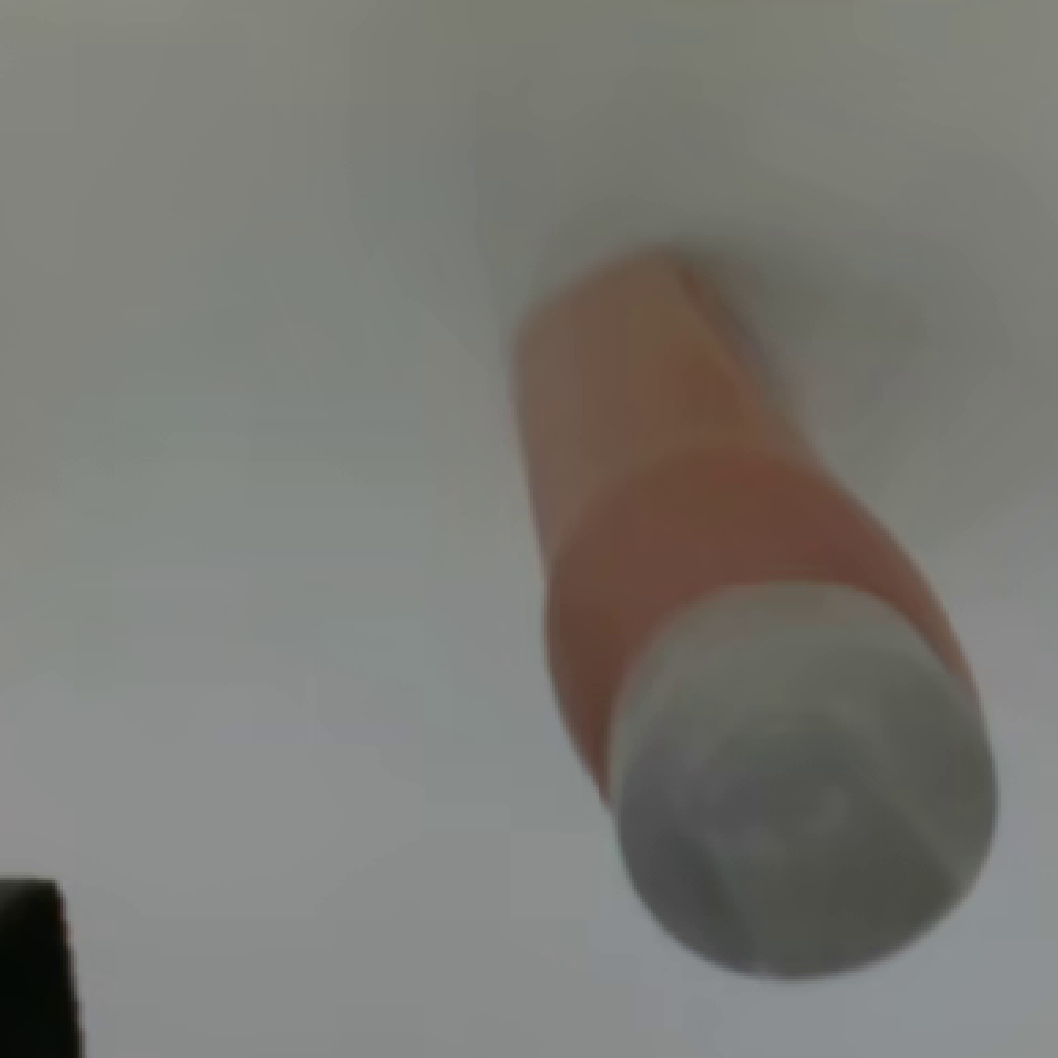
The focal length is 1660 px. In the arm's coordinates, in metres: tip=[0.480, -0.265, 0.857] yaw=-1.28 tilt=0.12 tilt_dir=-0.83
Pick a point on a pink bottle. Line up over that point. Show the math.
Pink bottle: at (750, 662)
Where the gripper would land: (491, 425)
Error right in the image ≈ 0.013 m
Error up in the image ≈ 0.011 m, ignoring height (the point only appears below the landing spot because of the viewpoint)
Image right, in the arm's axes = (cos(yaw), sin(yaw)) = (cos(-1.28), sin(-1.28)) = (0.287, -0.958)
Image up, in the arm's axes = (-sin(yaw), cos(yaw)) = (0.958, 0.287)
Move = error right * image right + error up * image up = 0.013 * (0.287, -0.958) + 0.011 * (0.958, 0.287) = (0.014, -0.009) m
Goal = tip + move = (0.480, -0.265) + (0.014, -0.009) = (0.494, -0.274) m
Distance to move = sqrt(0.014^2 + (-0.009)^2) = 0.017 m
Lined up before moving (within 0.02 m)? 0.017 < 0.02, so yes
